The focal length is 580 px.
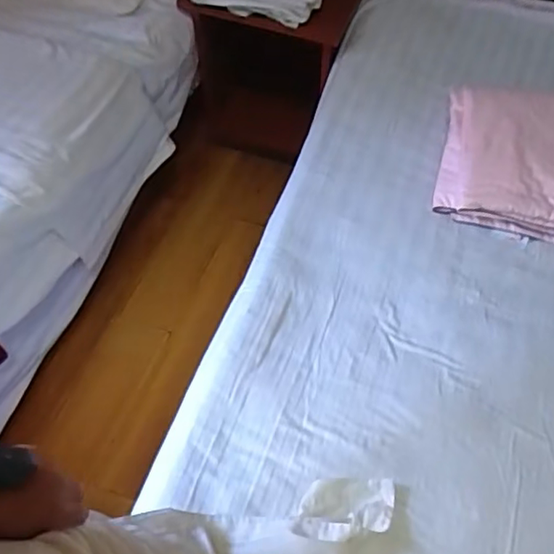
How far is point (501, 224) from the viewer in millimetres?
1112

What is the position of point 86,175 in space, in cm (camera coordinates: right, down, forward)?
(-40.4, -21.5, 128.4)

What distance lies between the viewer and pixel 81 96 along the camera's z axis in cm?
129.6

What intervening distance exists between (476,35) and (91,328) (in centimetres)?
115.3

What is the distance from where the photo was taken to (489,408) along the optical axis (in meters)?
0.928

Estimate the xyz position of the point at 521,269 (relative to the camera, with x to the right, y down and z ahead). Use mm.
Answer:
(478, -16, 1090)

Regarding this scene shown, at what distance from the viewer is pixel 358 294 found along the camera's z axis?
1.065 m

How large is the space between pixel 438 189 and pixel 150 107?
70.2 cm

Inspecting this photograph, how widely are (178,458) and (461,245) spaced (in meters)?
0.657

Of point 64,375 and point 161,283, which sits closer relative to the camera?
point 64,375

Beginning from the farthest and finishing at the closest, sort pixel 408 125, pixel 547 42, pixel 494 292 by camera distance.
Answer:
pixel 547 42 → pixel 408 125 → pixel 494 292

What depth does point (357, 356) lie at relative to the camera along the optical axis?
0.997 metres

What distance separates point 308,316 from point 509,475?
43.0 cm

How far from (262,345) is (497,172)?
1.892ft

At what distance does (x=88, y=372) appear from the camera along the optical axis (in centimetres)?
137.4

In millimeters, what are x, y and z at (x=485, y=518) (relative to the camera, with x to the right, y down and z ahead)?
(312, 363, 821)

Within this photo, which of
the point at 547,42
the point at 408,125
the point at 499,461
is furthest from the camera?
the point at 547,42

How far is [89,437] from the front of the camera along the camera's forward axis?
1.336 meters

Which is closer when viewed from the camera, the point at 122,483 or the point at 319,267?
the point at 319,267

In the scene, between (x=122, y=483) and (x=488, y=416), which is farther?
(x=122, y=483)

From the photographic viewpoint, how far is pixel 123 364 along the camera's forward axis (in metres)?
1.392

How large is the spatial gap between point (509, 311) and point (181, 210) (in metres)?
1.015

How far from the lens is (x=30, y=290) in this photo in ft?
3.994
